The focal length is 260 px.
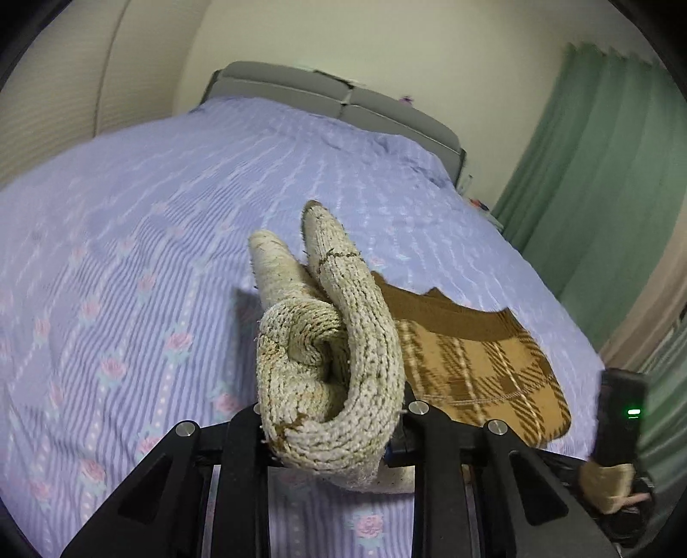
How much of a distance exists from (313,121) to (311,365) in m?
1.311

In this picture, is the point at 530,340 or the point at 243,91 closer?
the point at 530,340

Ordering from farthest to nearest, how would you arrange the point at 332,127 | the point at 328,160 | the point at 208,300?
the point at 332,127 → the point at 328,160 → the point at 208,300

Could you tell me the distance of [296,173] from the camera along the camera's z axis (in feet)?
1.722

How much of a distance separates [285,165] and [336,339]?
1.861ft

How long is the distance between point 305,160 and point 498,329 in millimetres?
599

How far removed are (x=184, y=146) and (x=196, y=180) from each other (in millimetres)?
257

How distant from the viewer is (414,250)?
1.402ft

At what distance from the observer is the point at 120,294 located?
165mm

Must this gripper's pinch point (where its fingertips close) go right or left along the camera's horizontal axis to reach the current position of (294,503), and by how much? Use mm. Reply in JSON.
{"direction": "left", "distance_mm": 28}

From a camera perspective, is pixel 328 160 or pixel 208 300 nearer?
pixel 208 300

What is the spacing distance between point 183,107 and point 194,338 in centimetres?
216.1

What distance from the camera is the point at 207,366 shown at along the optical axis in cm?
16.8

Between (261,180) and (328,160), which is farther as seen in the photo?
(328,160)

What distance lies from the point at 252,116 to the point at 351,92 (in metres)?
0.782

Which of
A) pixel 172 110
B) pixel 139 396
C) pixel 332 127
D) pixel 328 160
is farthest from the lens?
pixel 172 110

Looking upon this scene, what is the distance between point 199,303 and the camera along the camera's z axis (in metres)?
0.200

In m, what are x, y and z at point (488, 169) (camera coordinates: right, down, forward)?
(1.232, -1.018, 1.792)

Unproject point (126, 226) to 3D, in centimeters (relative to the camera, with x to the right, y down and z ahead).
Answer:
(-25.2, -7.5, 22.3)

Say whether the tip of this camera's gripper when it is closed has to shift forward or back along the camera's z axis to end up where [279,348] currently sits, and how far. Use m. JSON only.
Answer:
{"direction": "back", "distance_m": 0.050}

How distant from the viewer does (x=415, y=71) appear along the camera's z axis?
4.478 feet

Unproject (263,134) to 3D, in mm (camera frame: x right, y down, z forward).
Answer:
(-279, -554, 787)

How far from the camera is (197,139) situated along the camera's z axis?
549 mm

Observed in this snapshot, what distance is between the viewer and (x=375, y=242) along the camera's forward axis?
15.26 inches

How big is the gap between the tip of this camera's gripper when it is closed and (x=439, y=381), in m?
0.126

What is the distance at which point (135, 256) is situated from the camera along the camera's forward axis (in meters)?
0.200

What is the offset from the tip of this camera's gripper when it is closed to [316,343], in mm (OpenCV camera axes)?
(-8, -19, -51)
